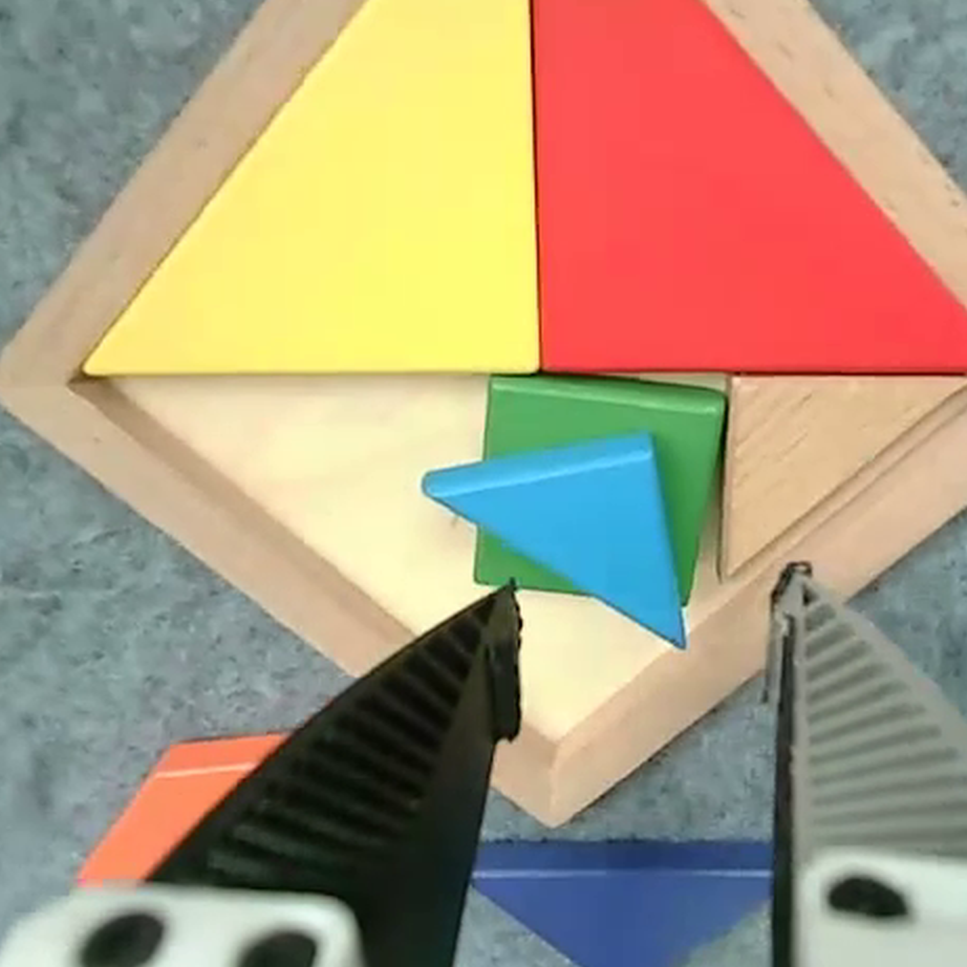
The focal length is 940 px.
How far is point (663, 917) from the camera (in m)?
0.18
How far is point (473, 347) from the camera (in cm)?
13.8
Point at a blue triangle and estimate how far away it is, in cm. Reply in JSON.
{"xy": [626, 907], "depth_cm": 18.0}
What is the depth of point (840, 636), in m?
0.11
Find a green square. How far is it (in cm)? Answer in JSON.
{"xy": [538, 412], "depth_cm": 14.1}
